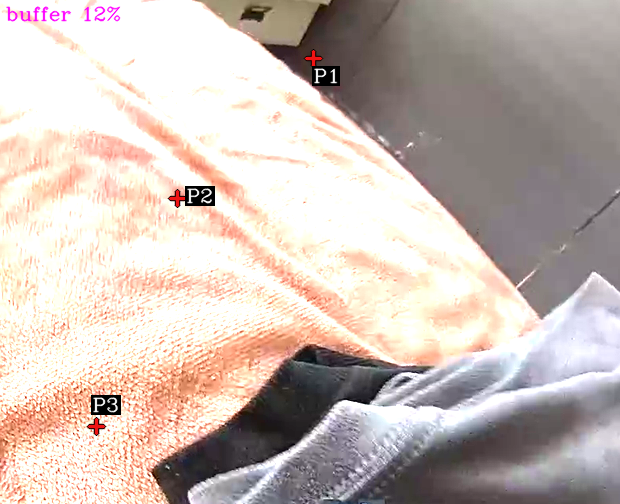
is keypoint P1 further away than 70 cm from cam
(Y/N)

Y.

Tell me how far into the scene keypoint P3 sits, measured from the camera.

The camera is 13.6 cm from keypoint P3.

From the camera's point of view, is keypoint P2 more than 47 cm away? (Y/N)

N.

